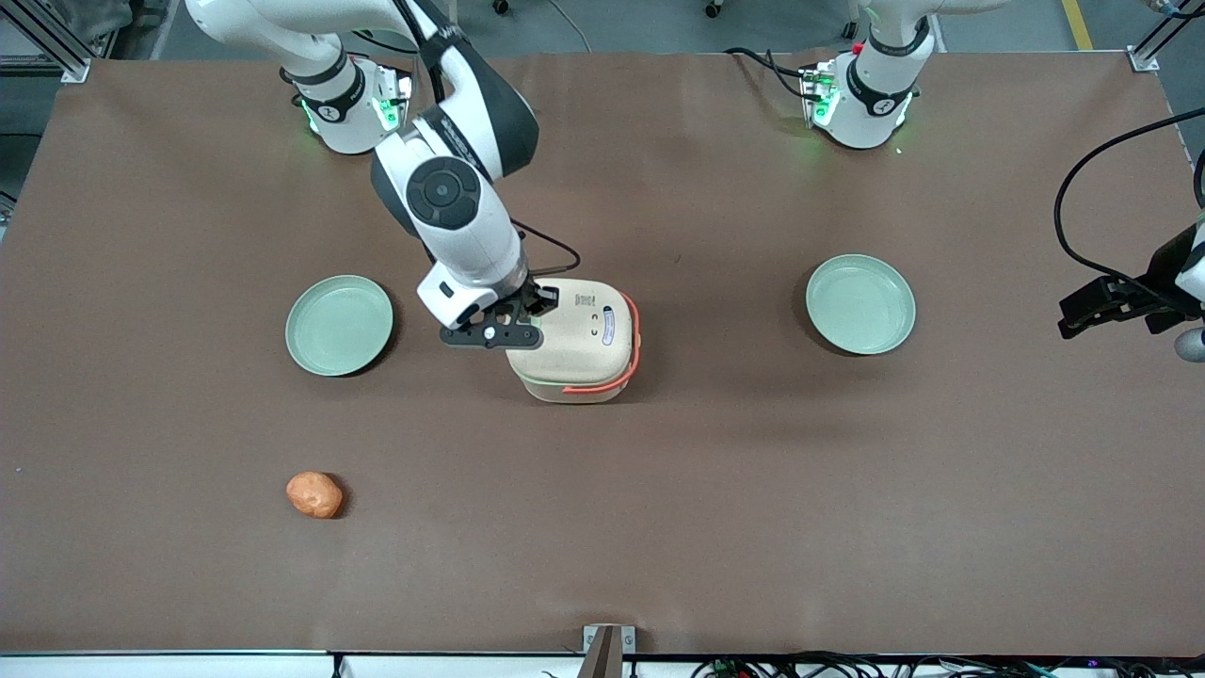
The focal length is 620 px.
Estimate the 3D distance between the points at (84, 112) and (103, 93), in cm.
5.8
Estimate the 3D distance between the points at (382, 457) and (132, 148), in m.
0.893
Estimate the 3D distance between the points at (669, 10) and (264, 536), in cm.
232.2
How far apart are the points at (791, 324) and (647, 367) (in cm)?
27.9
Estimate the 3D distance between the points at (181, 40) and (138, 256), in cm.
182.4
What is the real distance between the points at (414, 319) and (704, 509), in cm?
62.4
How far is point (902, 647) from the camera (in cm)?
95.3
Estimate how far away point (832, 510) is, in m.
1.021
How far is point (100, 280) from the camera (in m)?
1.200
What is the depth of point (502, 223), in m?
0.603
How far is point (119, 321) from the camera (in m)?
1.175
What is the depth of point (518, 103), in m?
0.627
